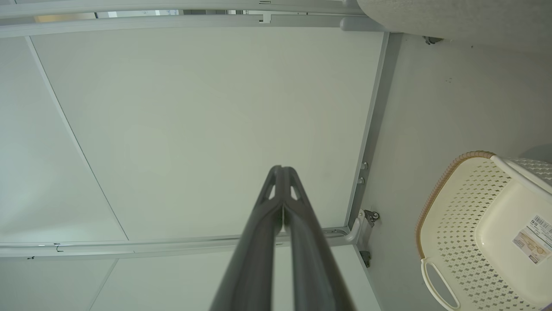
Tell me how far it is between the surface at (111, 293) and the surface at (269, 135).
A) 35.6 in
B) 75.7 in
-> A
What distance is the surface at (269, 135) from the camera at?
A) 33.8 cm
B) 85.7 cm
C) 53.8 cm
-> B
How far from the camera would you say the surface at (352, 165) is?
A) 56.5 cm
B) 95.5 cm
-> B
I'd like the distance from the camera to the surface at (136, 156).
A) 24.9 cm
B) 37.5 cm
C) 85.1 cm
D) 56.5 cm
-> C
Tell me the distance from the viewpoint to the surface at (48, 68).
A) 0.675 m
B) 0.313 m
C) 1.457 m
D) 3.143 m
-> A
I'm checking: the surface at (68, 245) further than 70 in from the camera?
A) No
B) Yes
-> A
